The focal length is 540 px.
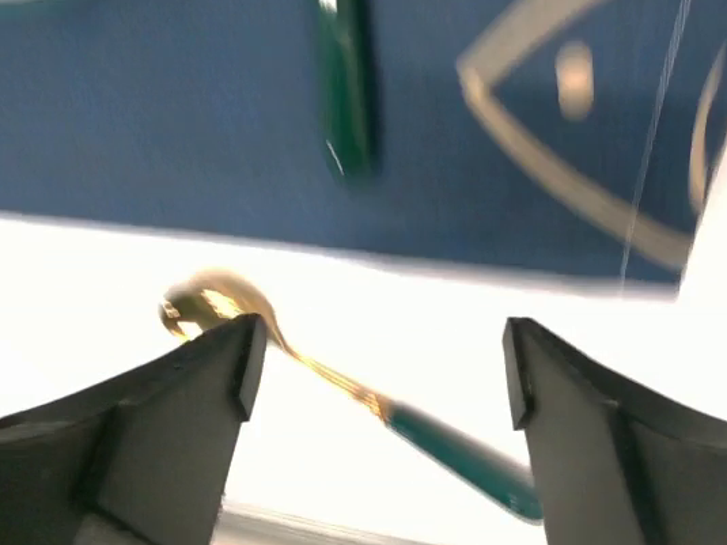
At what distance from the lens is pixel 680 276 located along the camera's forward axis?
0.165 m

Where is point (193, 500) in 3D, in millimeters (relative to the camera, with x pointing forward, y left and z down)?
(111, 34, 46)

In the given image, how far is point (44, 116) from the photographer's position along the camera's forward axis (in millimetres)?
197

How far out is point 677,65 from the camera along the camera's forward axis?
0.442 ft

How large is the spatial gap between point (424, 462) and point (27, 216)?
0.654ft

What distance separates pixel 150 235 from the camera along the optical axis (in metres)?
0.215

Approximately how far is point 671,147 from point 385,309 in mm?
111

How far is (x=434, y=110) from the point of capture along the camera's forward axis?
15.9 centimetres

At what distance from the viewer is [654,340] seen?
0.591 ft

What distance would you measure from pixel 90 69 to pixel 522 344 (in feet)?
0.542

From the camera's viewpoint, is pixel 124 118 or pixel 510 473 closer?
pixel 124 118

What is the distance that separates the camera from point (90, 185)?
209mm

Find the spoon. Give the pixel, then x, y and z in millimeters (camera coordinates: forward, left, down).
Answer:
[364,400], at (230, -1, 55)

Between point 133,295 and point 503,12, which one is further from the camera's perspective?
point 133,295

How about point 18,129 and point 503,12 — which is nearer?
point 503,12

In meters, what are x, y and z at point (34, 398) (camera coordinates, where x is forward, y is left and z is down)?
(0.297, 0.175, 0.067)

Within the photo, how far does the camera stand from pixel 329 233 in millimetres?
192

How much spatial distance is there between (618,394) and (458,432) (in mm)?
150
